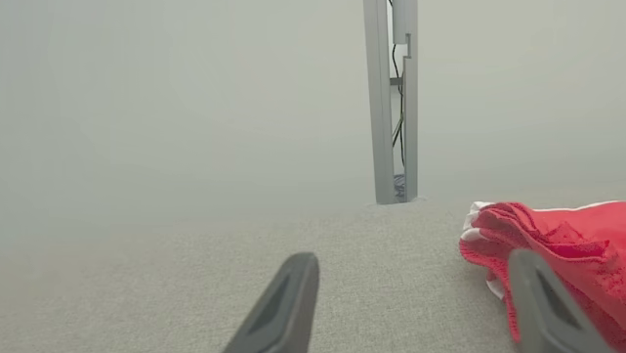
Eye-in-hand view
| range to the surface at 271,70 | 28.1 in |
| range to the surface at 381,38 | 27.4 in |
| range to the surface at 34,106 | 29.0 in |
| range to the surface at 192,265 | 15.9 in |
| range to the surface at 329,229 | 17.4 in |
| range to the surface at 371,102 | 28.7 in |
